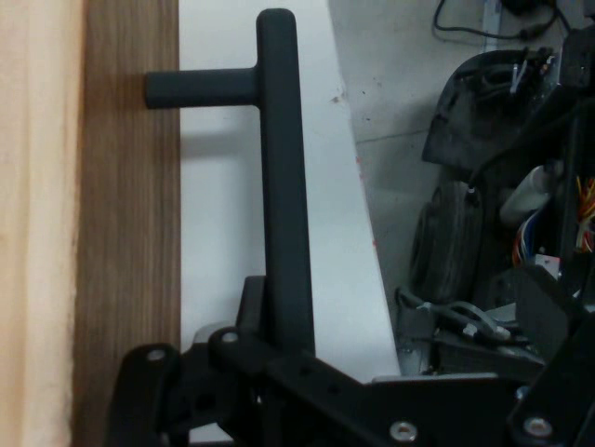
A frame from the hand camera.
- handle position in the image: (x=279, y=185)
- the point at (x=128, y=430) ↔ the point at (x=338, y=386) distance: 0.04 m
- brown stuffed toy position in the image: no brown stuffed toy in view
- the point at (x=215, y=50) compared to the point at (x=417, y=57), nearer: the point at (x=215, y=50)
